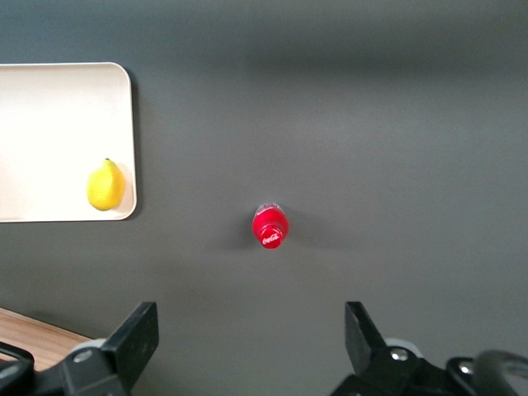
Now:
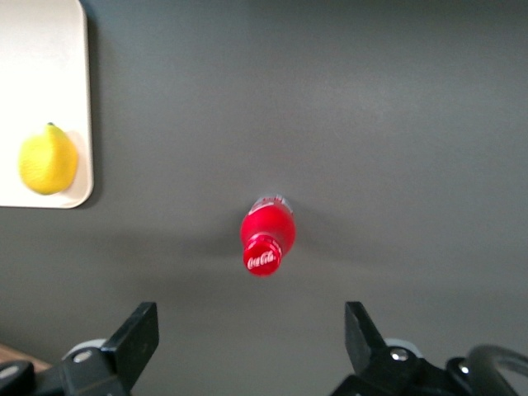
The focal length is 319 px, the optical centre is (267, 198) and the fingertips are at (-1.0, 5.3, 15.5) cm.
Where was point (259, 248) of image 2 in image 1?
[270, 233]
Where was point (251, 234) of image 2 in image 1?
[260, 227]
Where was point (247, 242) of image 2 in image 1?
[259, 231]
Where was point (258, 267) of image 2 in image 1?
[269, 243]
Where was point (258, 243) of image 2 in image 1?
[268, 230]
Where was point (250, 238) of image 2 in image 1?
[261, 228]
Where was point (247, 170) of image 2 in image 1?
[251, 185]
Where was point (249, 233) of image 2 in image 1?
[259, 227]
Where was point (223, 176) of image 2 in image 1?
[233, 190]
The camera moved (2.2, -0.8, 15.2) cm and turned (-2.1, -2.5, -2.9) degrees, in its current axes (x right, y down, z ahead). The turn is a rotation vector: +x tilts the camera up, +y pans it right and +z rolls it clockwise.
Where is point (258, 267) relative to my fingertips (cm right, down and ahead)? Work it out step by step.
Match in image 1: (269, 243)
Lens distortion: small
Without the rotation = (269, 243) rotated by (2.1, 2.5, 2.9) degrees = (281, 232)
Disparity in y = 232 - 267 = -35 px
Pixels from centre = 232 - 198 = 34 px
Depth = (focal length * move down - pixels from centre * move ahead) / disparity = (319 * (-0.8) - 34 * 15.2) / (-35) = (-255.2 - 516.8) / (-35) = -772 / (-35) = 22.1 cm
Right of the camera = (x - centre x) * depth / focal length = (258 - 267) * 22.1 / 319 = -0.6 cm
Down from the camera = (y - centre y) * depth / focal length = (267 - 198) * 22.1 / 319 = 4.8 cm
Offset = (right, down, depth) - fingertips = (-0.6, 4.8, 22.1) - (-1.0, 5.3, 15.5) = (0.4, -0.5, 6.6) cm
Between the fingers? no
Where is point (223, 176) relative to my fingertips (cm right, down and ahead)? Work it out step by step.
Match in image 1: (233, 190)
Lens distortion: small
Without the rotation = (233, 190) rotated by (2.1, 2.5, 2.9) degrees = (248, 177)
Disparity in x = 248 - 223 = 25 px
Pixels from centre = 248 - 267 = -19 px
Depth = (focal length * move right - pixels from centre * move ahead) / disparity = (319 * 2.2 - (-19) * 15.2) / 25 = (701.8 - (-288.8)) / 25 = 990.6 / 25 = 39.6 cm
Right of the camera = (x - centre x) * depth / focal length = (223 - 267) * 39.6 / 319 = -5.5 cm
Down from the camera = (y - centre y) * depth / focal length = (176 - 198) * 39.6 / 319 = -2.7 cm
Offset = (right, down, depth) - fingertips = (-5.5, -2.7, 39.6) - (-1.0, 5.3, 15.5) = (-4.5, -8.0, 24.1) cm
Between the fingers? no
